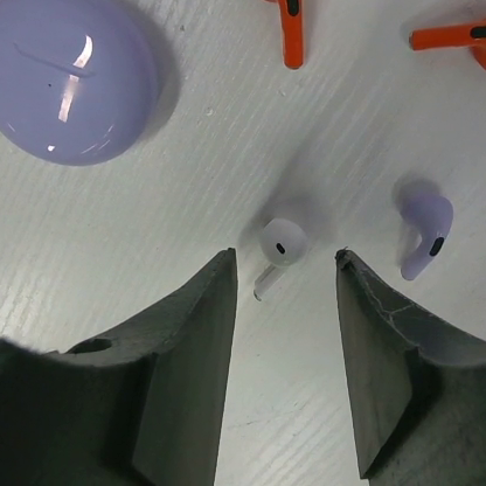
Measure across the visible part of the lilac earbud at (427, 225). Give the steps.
Physical span: about 2.4 cm
Opposite edges: (427, 193), (427, 265)
Span in pixels = 265 - 193 = 72 px
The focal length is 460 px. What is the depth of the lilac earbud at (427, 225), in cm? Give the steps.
Distance = focal length * physical span / span in pixels = 460 * 2.4 / 72 = 15.3 cm
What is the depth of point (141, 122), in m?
0.13
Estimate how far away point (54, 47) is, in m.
0.12
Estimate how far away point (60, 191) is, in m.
0.15
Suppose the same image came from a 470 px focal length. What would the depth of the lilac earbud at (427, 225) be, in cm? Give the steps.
Distance = focal length * physical span / span in pixels = 470 * 2.4 / 72 = 15.7 cm
